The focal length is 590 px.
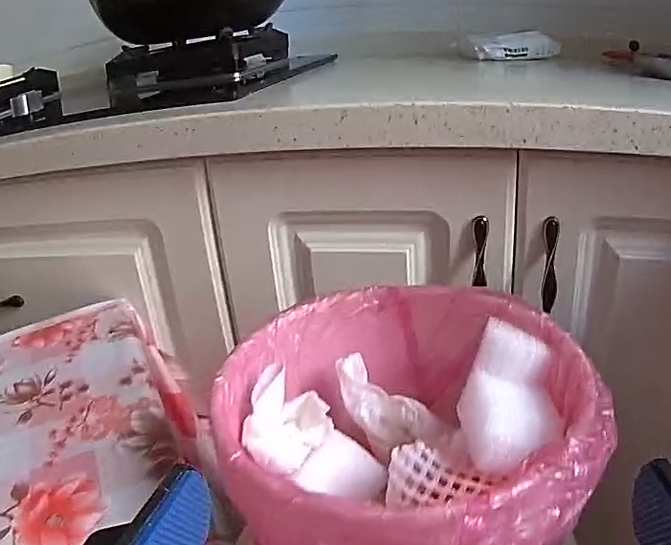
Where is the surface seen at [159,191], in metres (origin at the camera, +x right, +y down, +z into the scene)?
(-0.180, -0.083, 0.579)

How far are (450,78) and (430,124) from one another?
0.569 feet

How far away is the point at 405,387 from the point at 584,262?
0.681 ft

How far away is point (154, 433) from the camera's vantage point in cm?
42.6

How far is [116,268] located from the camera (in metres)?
0.64

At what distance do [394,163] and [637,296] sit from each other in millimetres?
266

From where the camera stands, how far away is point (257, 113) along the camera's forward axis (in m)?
0.50

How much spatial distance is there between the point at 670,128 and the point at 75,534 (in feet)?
1.76

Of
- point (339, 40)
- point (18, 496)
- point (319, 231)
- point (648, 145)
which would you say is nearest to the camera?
point (18, 496)

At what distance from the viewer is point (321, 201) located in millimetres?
548

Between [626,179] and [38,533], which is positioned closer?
[38,533]

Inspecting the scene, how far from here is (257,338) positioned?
404mm

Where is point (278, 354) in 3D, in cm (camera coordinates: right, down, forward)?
(-4.1, 5.7, 41.7)

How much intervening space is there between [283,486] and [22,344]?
44.2 cm

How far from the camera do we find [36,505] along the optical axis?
0.36 metres

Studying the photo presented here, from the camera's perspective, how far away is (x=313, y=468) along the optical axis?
13.93 inches

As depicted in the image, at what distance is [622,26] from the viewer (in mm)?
885

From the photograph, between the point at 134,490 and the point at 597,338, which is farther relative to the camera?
the point at 597,338

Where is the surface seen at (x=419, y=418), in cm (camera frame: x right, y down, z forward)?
(6.4, 11.3, 44.5)

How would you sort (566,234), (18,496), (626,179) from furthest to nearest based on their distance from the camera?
(566,234), (626,179), (18,496)

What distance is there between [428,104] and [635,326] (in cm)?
30.0

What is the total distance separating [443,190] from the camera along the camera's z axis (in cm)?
51.6

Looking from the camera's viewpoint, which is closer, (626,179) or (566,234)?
(626,179)
